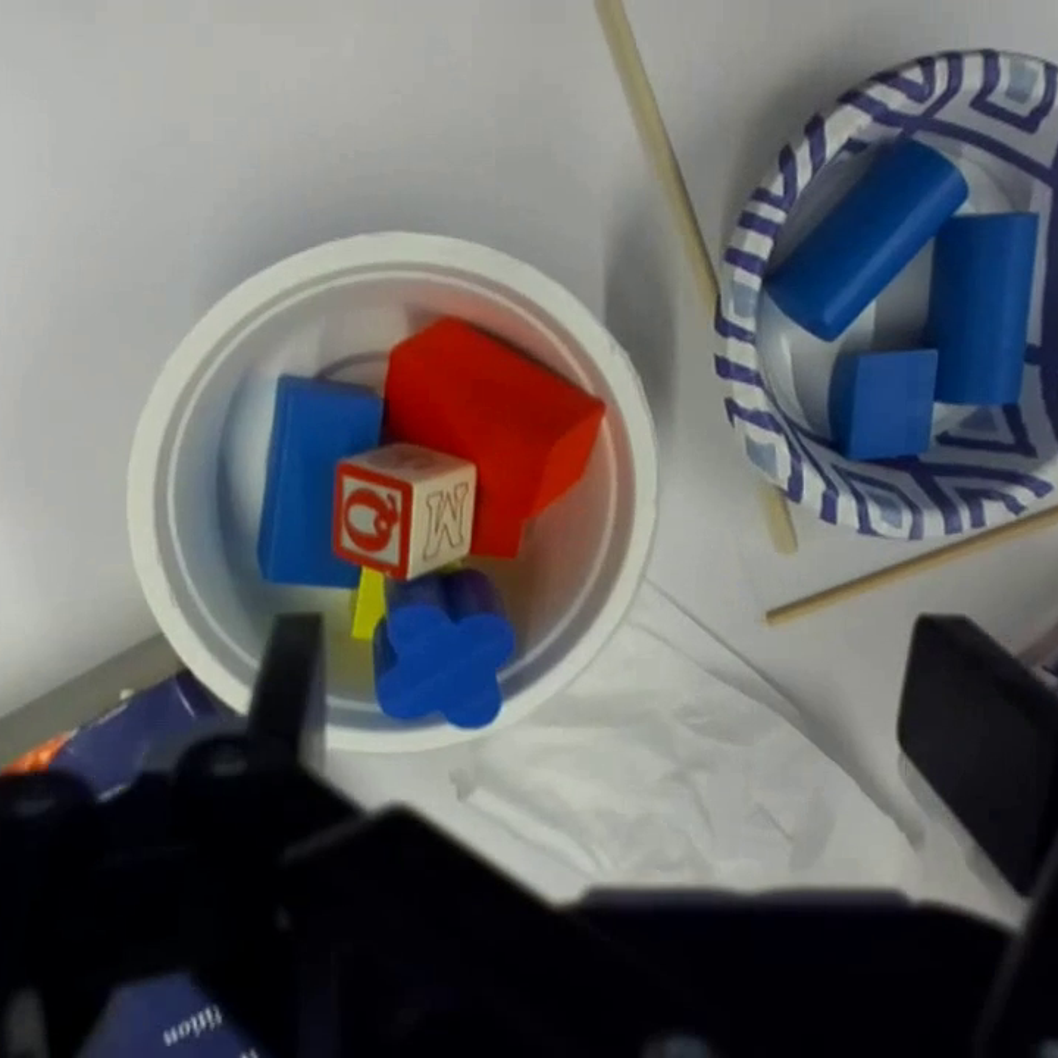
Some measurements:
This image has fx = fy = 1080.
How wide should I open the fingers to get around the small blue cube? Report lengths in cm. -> 3 centimeters
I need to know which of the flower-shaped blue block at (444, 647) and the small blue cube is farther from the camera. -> The small blue cube
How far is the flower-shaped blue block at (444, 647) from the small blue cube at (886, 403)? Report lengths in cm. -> 19 centimeters
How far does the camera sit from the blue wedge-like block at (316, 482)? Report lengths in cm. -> 34 centimeters
